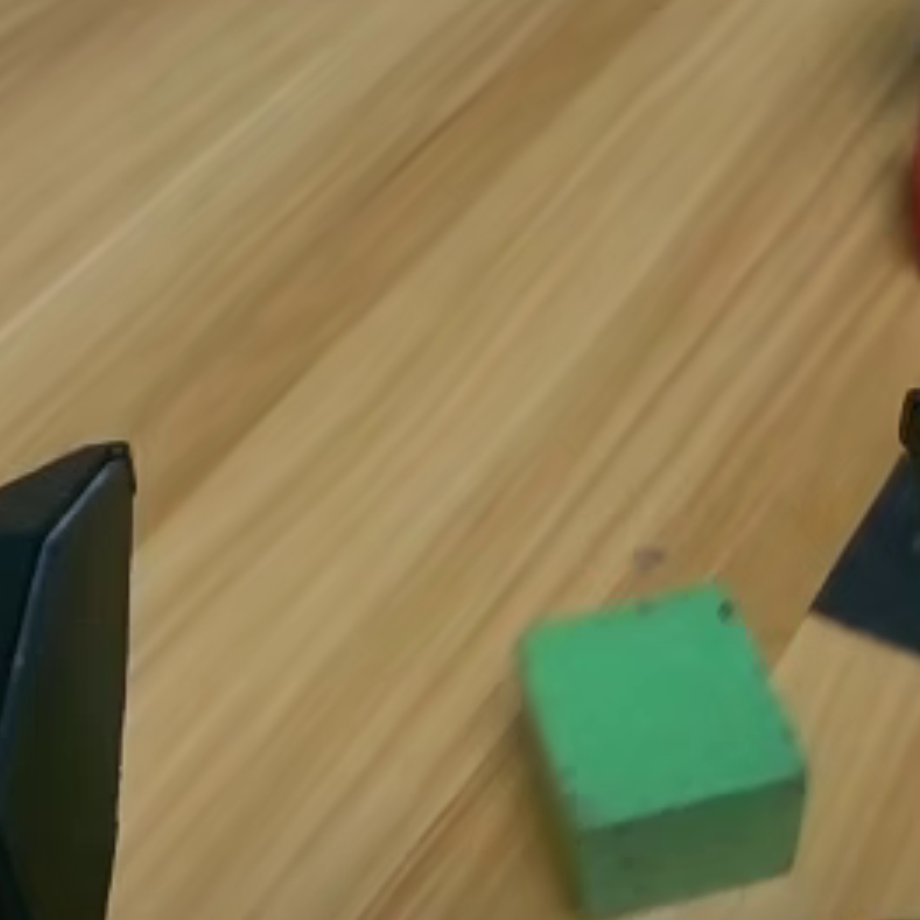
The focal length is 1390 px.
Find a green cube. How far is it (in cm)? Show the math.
Location: (662, 750)
Edge pixels: (629, 604), (706, 895)
Apparent size = √((706 − 629)² + (895 − 604)²) = 301 px
Physical size ≈ 5.3 cm
Depth = focal length × physical size / apparent size = 1390 × 5.3 / 301 = 24.5 cm
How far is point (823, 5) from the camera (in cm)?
43.0
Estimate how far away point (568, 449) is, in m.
0.325
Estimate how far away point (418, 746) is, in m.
0.276
